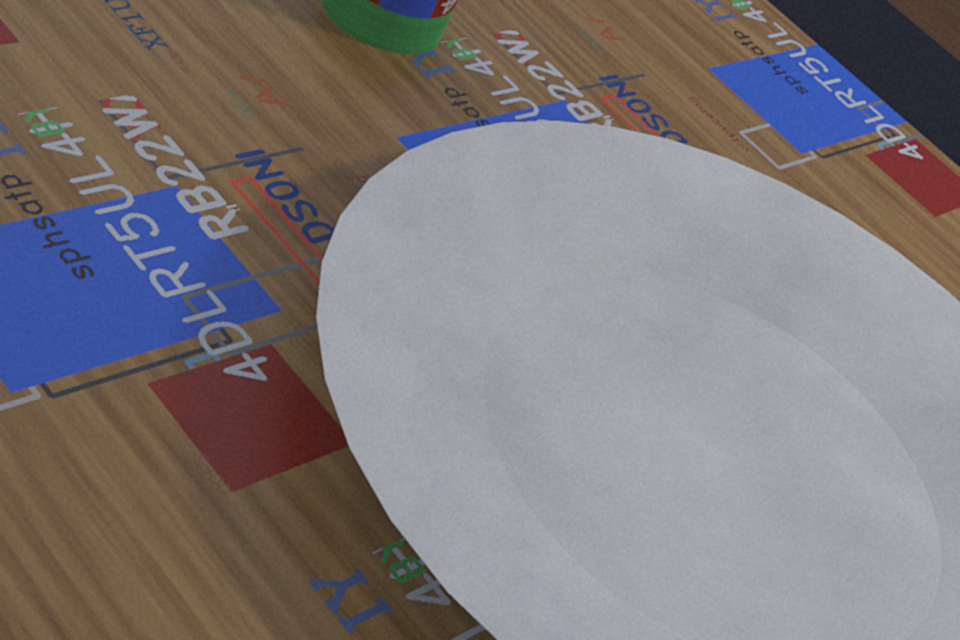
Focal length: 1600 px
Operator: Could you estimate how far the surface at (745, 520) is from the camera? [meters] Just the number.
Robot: 0.427
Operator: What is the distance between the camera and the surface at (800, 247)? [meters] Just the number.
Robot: 0.516
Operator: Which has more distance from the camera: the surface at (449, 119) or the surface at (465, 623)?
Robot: surface at (449, 119)
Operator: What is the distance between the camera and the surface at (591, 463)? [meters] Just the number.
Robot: 0.420
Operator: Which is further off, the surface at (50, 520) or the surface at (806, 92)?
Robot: surface at (806, 92)
